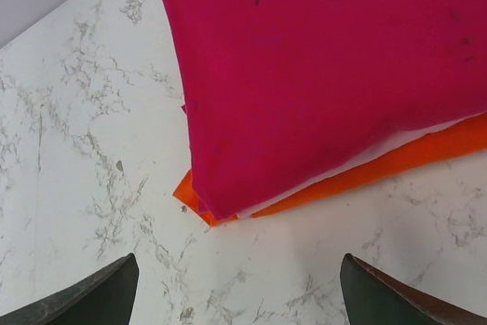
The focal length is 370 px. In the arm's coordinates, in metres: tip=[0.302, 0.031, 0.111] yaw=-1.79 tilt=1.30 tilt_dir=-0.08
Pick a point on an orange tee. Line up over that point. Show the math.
Orange tee: pixel (453, 144)
Going straight down, the gripper lands at: (305, 301)
Error right in the picture: about 0.099 m
Error up in the picture: about 0.079 m
Picture right, in the arm's axes = (cos(yaw), sin(yaw)) = (cos(-1.79), sin(-1.79)) = (-0.217, -0.976)
Picture up, in the arm's axes = (-sin(yaw), cos(yaw)) = (0.976, -0.217)
Move = error right * picture right + error up * picture up = 0.099 * (-0.217, -0.976) + 0.079 * (0.976, -0.217) = (0.056, -0.114) m
Goal = tip + move = (0.302, 0.031) + (0.056, -0.114) = (0.358, -0.083) m
Length of the move = sqrt(0.056^2 + (-0.114)^2) = 0.127 m
Already lined up (within 0.02 m)? 0.127 >= 0.02, so no
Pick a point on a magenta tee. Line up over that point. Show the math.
Magenta tee: pixel (346, 84)
Going straight down, the gripper lands at: (305, 301)
Error right in the picture: about 0.052 m
Error up in the picture: about 0.089 m
Picture right, in the arm's axes = (cos(yaw), sin(yaw)) = (cos(-1.79), sin(-1.79)) = (-0.217, -0.976)
Picture up, in the arm's axes = (-sin(yaw), cos(yaw)) = (0.976, -0.217)
Move = error right * picture right + error up * picture up = 0.052 * (-0.217, -0.976) + 0.089 * (0.976, -0.217) = (0.076, -0.070) m
Goal = tip + move = (0.302, 0.031) + (0.076, -0.070) = (0.378, -0.039) m
Length of the move = sqrt(0.076^2 + (-0.070)^2) = 0.103 m
Already lined up (within 0.02 m)? 0.103 >= 0.02, so no
